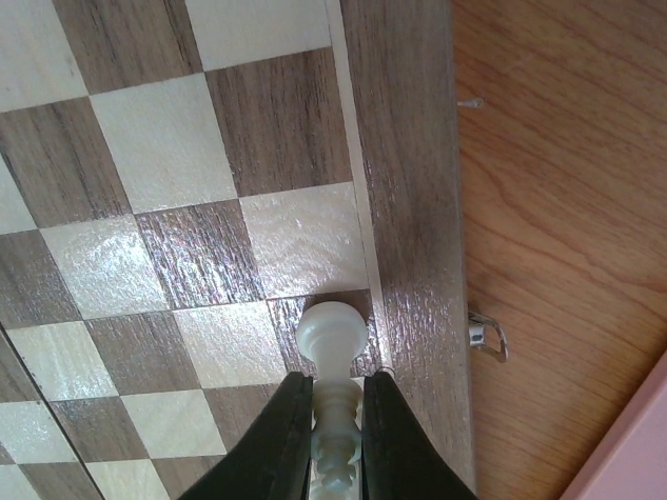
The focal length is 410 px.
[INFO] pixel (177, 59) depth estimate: 3.7 inches
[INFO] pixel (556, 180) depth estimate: 4.7 inches
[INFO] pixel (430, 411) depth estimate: 5.1 inches
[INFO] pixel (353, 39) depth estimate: 3.5 inches
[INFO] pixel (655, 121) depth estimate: 4.4 inches
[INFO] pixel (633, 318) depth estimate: 5.4 inches
